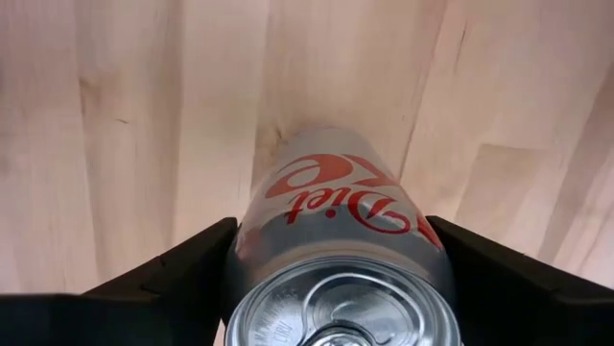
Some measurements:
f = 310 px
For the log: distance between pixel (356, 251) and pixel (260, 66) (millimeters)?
123

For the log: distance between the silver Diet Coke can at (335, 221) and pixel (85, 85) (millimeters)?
152

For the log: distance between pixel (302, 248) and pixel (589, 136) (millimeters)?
230

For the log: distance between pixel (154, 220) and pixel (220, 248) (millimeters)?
116

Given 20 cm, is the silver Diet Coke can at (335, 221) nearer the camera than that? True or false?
true

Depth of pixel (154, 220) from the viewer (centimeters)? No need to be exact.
18

